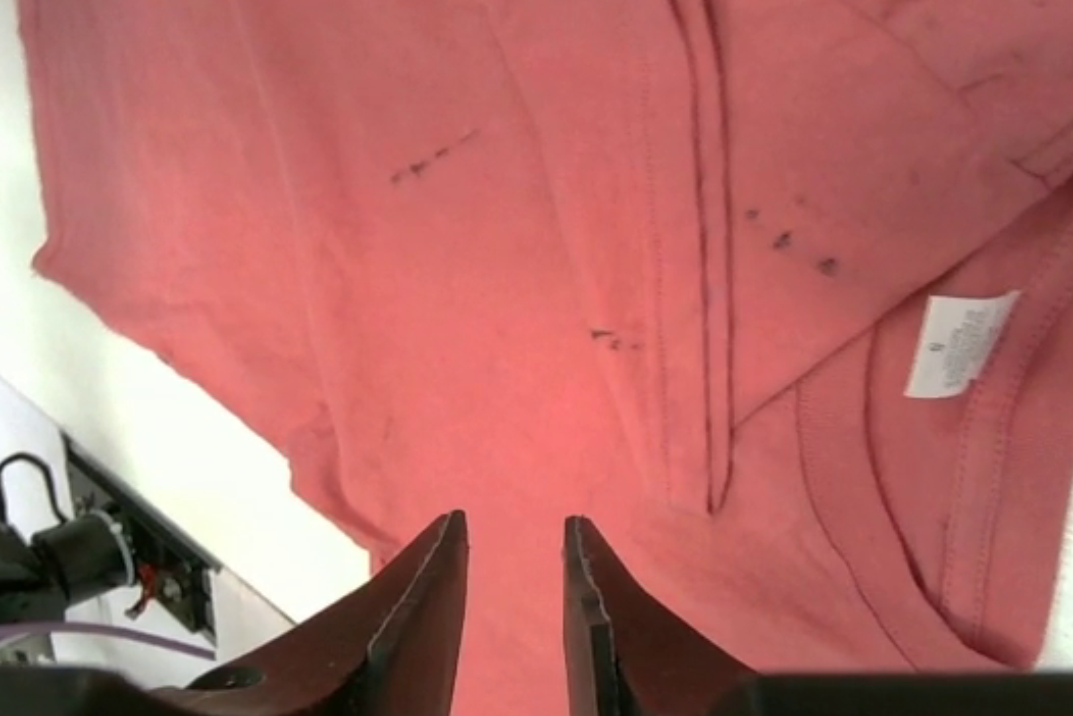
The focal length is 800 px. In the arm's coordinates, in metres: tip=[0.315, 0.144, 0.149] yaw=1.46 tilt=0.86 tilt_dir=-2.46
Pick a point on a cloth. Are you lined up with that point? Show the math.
Cloth: at (535, 233)
Going straight down, the gripper lands at: (799, 395)
Offset right in the picture ≈ -0.103 m
Offset up in the picture ≈ 0.043 m
Picture right, in the arm's axes = (cos(yaw), sin(yaw)) = (cos(1.46), sin(1.46)) = (0.111, 0.994)
Picture up, in the arm's axes = (-sin(yaw), cos(yaw)) = (-0.994, 0.111)
Move = offset right * picture right + offset up * picture up = -0.103 * (0.111, 0.994) + 0.043 * (-0.994, 0.111) = (-0.054, -0.098) m
Goal = tip + move = (0.315, 0.144) + (-0.054, -0.098) = (0.261, 0.046) m
Length of the move = sqrt((-0.054)^2 + (-0.098)^2) = 0.112 m
Lined up (within 0.02 m)? 0.112 >= 0.02, so no
